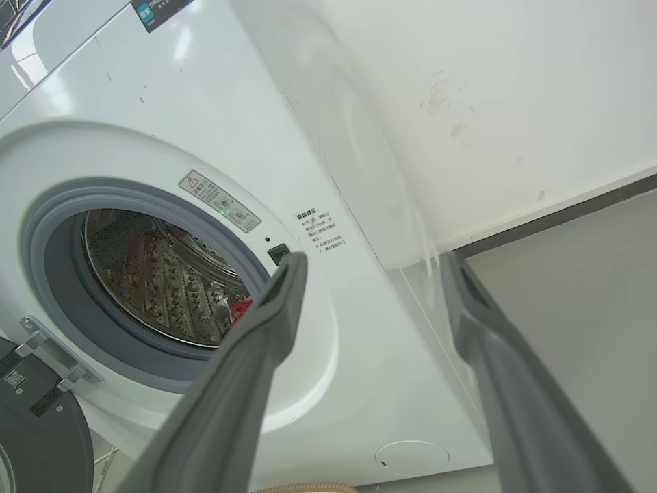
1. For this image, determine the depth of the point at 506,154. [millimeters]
Depth: 829mm.
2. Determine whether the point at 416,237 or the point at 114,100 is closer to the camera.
The point at 114,100, it seems.
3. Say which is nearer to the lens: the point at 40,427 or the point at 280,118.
The point at 280,118 is closest.
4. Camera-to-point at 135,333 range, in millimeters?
Around 589mm.
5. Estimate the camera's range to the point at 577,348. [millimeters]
587mm from the camera.
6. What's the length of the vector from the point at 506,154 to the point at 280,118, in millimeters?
They're about 754mm apart.
